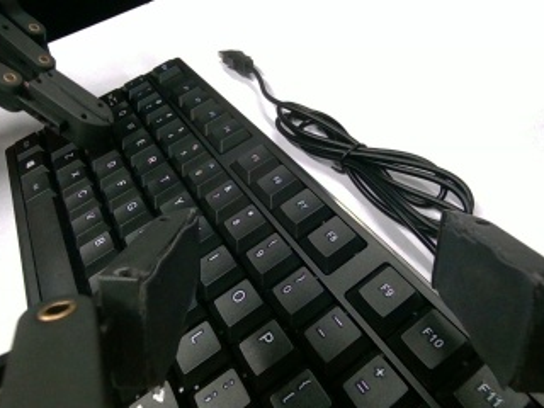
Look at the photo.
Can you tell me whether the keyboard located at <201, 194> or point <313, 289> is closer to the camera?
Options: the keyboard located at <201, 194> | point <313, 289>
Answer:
point <313, 289>
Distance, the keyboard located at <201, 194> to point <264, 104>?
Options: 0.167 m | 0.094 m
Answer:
0.094 m
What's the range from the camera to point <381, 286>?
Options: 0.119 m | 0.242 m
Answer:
0.119 m
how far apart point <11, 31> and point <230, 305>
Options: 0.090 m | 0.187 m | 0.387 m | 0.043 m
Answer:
0.187 m
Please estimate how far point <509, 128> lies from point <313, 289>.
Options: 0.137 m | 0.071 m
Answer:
0.137 m
